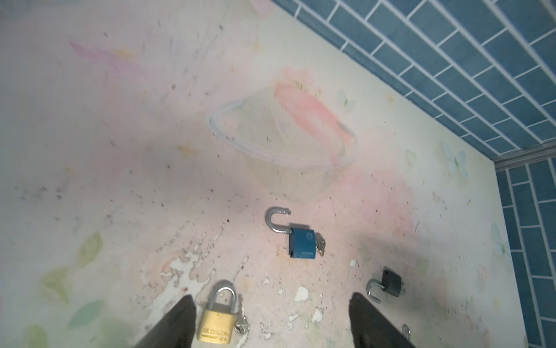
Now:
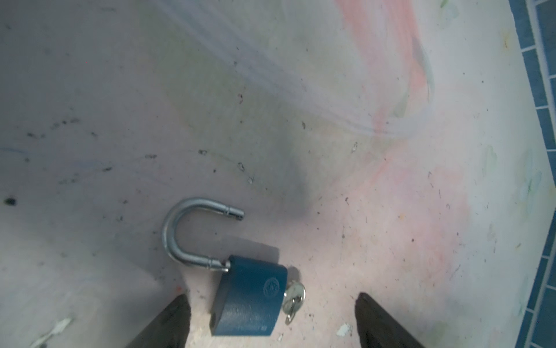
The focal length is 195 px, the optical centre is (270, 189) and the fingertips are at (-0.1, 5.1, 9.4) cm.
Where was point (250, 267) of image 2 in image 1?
[299, 229]
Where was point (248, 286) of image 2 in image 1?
[300, 236]
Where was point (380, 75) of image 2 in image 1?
[327, 142]
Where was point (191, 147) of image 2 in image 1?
[267, 192]
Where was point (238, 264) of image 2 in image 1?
[294, 228]
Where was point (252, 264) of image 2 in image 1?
[299, 228]
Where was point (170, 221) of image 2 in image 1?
[267, 218]
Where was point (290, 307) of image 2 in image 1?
[320, 246]
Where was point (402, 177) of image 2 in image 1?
[356, 181]
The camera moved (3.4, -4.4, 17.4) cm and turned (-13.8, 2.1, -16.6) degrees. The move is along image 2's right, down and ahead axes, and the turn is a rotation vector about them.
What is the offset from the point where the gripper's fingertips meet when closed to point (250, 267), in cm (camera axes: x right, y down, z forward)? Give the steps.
Match in image 1: (299, 229)
Lens distortion: small
Corrected for the turn = (299, 229) rotated by (13.8, -2.1, 16.6) degrees = (286, 187)
Disparity in y = 187 - 267 = -80 px
Pixels from centre = 187 - 189 = -2 px
Depth = (focal length × move down - pixels from centre × move ahead) / disparity = (195 × (-4.4) - (-2) × 17.4) / (-80) = (-858 - (-34.8)) / (-80) = -823.2 / (-80) = 10.3 cm
Right of the camera ≈ -1.1 cm
Down from the camera ≈ 3.8 cm
Offset = (right, down, depth) - fingertips = (-1.1, 3.8, 10.3) - (-0.1, 5.1, 9.4) = (-1.0, -1.3, 0.9) cm
Between the fingers? maybe
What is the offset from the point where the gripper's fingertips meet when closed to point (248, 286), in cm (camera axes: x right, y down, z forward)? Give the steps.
Match in image 1: (300, 236)
Lens distortion: small
Corrected for the turn = (300, 236) rotated by (13.8, -2.1, 16.6) degrees = (284, 194)
Disparity in y = 194 - 286 = -92 px
Pixels from centre = 194 - 189 = 5 px
Depth = (focal length × move down - pixels from centre × move ahead) / disparity = (195 × (-4.4) - 5 × 17.4) / (-92) = (-858 - 87) / (-92) = -945 / (-92) = 10.3 cm
Right of the camera ≈ -1.2 cm
Down from the camera ≈ 4.7 cm
Offset = (right, down, depth) - fingertips = (-1.2, 4.7, 10.3) - (-0.1, 5.1, 9.4) = (-1.1, -0.4, 0.9) cm
Between the fingers? maybe
